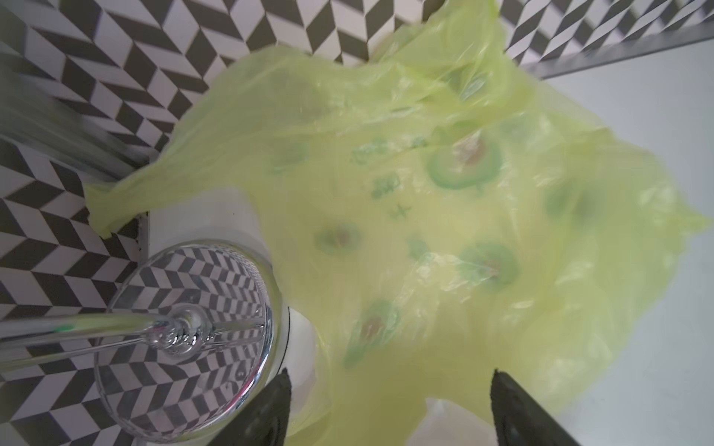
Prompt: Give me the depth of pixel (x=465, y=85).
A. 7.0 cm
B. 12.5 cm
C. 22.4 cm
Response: C.

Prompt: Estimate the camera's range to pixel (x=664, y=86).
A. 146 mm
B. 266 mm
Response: B.

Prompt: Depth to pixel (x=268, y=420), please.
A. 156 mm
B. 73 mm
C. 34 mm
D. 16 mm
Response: B.

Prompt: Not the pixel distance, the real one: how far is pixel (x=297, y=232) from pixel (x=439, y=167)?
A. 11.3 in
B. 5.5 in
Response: B.

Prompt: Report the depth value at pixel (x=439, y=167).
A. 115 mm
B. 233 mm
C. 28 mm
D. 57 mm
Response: B.

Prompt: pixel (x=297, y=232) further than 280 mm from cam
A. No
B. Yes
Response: A.

